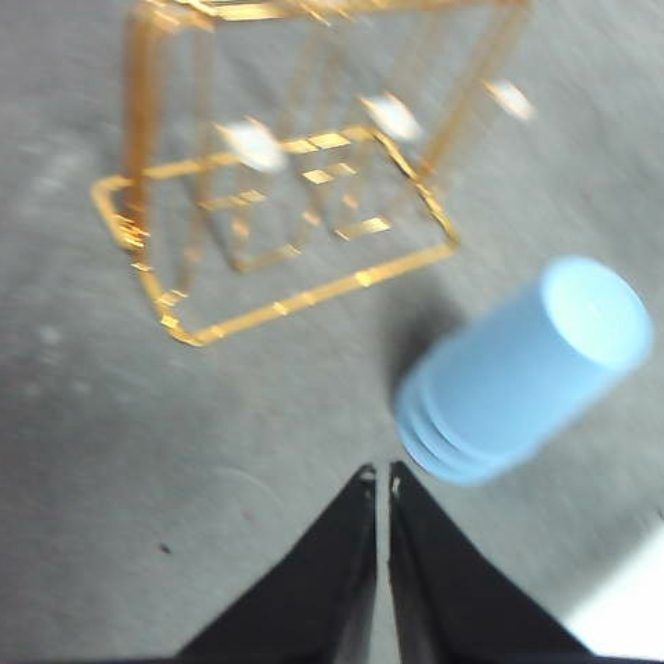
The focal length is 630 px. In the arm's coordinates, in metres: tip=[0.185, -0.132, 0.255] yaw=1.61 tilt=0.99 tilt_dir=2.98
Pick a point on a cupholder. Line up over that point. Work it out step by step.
Cupholder: at (277, 223)
Where the gripper would land: (248, 658)
Error right in the image ≈ -0.013 m, ignoring height (the point only appears right of the landing spot because of the viewpoint)
Error up in the image ≈ 0.273 m
Image right, in the arm's axes = (cos(yaw), sin(yaw)) = (cos(1.61), sin(1.61)) = (-0.039, 0.999)
Image up, in the arm's axes = (-sin(yaw), cos(yaw)) = (-0.999, -0.039)
Move = error right * image right + error up * image up = -0.013 * (-0.039, 0.999) + 0.273 * (-0.999, -0.039) = (-0.272, -0.024) m
New position = tip + move = (0.185, -0.132) + (-0.272, -0.024) = (-0.087, -0.156) m
Length of the move = sqrt((-0.272)^2 + (-0.024)^2) = 0.273 m
Already lined up (within 0.02 m)? 0.273 >= 0.02, so no
